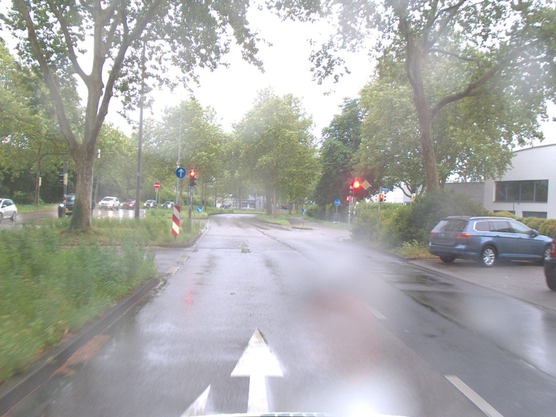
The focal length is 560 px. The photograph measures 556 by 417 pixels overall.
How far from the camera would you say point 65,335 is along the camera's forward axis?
5832mm

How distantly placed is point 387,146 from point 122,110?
1426 inches

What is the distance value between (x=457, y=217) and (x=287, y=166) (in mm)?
49490

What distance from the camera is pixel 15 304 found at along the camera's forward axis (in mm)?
6390

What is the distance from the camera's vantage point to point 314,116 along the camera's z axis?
67.5 metres

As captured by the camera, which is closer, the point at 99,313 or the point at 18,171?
the point at 99,313

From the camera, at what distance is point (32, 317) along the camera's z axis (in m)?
5.83

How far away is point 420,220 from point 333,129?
5090cm

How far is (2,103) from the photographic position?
117 feet

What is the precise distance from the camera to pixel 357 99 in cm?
7097

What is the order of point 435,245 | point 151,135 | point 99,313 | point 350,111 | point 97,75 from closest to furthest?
point 99,313, point 435,245, point 97,75, point 151,135, point 350,111

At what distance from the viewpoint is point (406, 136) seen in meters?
53.1

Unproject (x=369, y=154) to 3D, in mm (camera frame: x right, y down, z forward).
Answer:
(9599, -5350, 58495)

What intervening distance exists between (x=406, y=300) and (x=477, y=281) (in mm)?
4161

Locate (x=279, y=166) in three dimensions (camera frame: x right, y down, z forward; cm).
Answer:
(23, -498, 7031)

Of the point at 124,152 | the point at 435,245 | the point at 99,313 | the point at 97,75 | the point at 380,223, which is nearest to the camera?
the point at 99,313

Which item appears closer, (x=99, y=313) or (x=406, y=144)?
(x=99, y=313)

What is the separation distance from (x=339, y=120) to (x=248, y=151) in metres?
14.5

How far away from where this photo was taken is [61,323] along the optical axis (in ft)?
19.4

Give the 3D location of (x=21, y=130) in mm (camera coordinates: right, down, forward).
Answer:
(-21775, -6328, 47497)

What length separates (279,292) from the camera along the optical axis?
10183mm

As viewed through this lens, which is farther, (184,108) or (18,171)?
(184,108)

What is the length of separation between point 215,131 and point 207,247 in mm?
47044
